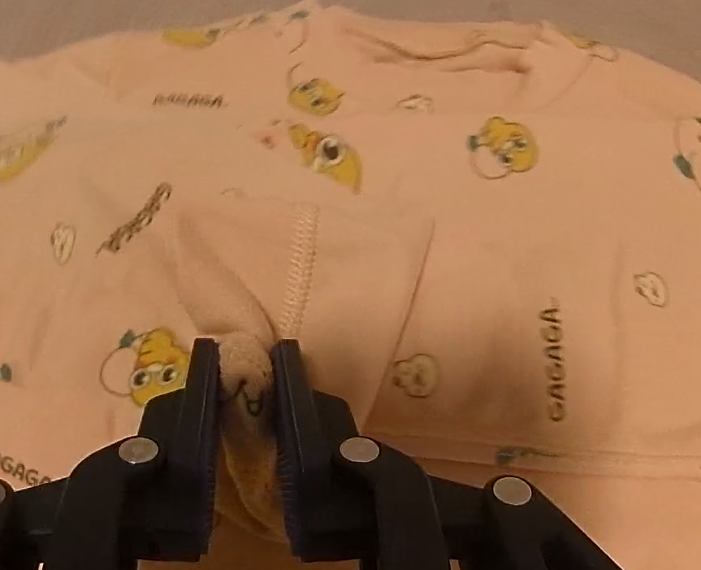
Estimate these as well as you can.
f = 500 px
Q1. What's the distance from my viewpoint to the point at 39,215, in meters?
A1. 0.149m.

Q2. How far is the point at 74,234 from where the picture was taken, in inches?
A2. 5.7in.

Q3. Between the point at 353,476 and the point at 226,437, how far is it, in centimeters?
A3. 4.5cm.

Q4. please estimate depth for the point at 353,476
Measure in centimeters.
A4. 7.9cm.

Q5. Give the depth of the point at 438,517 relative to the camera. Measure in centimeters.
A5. 7.0cm.

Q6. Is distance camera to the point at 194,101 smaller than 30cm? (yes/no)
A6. Yes.

